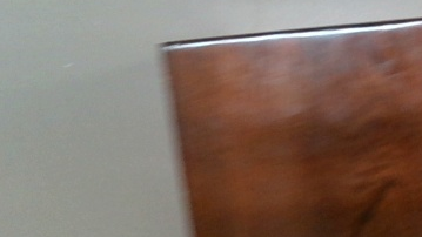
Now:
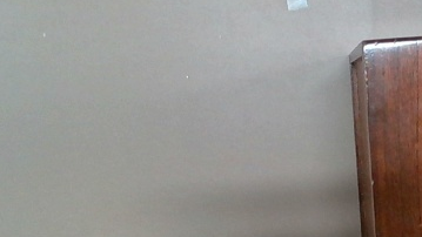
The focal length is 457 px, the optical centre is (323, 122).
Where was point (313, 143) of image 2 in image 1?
hidden
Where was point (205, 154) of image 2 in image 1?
[93, 143]
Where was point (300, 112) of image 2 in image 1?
hidden
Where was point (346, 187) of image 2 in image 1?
hidden
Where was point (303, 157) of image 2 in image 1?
hidden
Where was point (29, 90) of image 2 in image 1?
out of view
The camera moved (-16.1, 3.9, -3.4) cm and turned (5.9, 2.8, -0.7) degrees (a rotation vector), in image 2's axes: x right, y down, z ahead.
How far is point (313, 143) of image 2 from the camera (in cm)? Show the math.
Same point in image 1: hidden, so can't triangulate
Depth: about 57.3 cm
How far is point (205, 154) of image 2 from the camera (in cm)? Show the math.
Same point in image 1: (93, 143)
Lens distortion: small
With the camera's turn undone = (93, 143) rotated by (-5.9, -2.8, 0.7) degrees = (61, 189)
Disparity in x = 61 - 205 = -144 px
Pixels from centre = 61 - 323 = -262 px
Depth = (focal length * move right - pixels from centre * move ahead) / disparity = (457 * (-16.1) - (-262) * (-3.4)) / (-144) = (-7357.7 - 890.8) / (-144) = -8248.5 / (-144) = 57.3 cm
